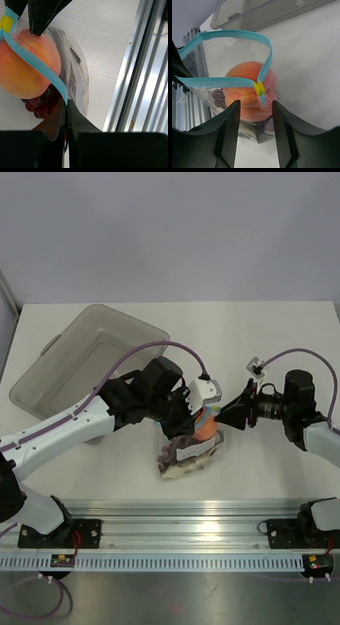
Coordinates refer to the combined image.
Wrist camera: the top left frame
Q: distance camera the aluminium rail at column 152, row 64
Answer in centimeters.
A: I'd estimate 34 cm.
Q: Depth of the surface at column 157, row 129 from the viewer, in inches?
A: It's roughly 14 in from the lens.
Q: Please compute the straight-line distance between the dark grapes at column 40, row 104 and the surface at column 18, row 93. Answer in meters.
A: Close to 0.06 m.
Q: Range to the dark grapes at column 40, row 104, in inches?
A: Somewhere near 9 in.
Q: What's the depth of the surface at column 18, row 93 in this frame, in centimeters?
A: It's about 17 cm away.
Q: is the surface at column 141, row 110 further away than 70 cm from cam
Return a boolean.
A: false
